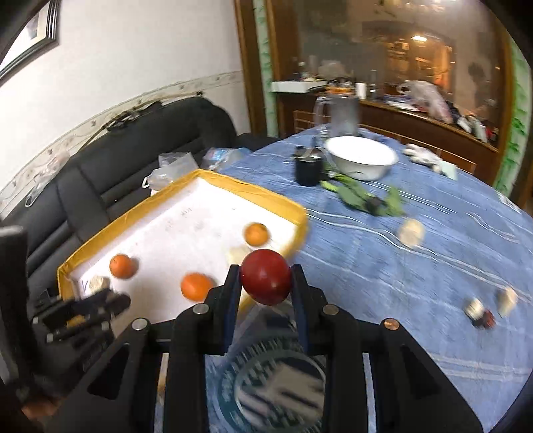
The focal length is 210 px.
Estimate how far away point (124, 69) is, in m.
0.647
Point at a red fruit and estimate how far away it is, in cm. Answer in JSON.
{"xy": [265, 272], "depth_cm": 9.7}
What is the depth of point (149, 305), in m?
0.185
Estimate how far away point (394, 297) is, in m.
0.173
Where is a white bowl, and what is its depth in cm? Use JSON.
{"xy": [369, 155], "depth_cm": 36.0}
